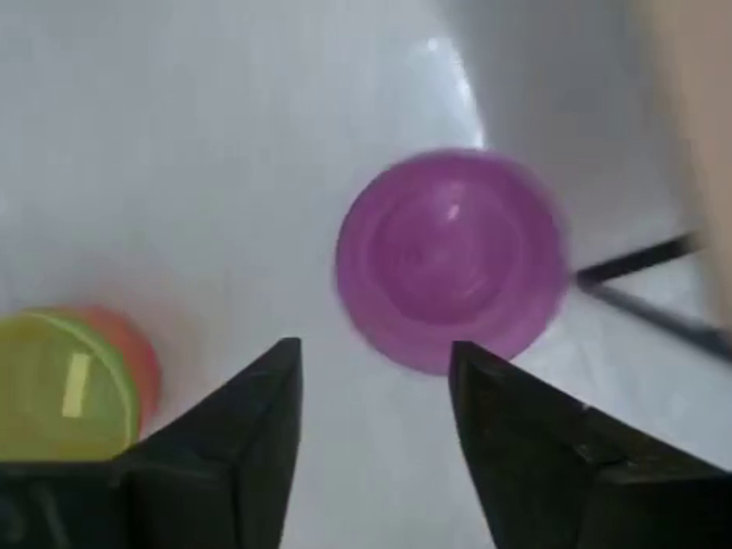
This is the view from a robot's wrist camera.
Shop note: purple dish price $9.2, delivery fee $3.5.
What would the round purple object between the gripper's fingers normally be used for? It looks like a bowl or dish, normally used for holding food.
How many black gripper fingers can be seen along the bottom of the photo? There are two black gripper fingers.
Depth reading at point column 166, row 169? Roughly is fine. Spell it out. Twelve inches.
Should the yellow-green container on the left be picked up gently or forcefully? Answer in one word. Gently
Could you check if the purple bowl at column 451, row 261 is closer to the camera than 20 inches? Yes.
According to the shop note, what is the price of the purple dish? It is $9.2.
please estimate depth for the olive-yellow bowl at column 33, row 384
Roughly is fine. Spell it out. Twelve inches.
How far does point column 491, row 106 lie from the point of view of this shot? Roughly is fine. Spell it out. Twelve inches.
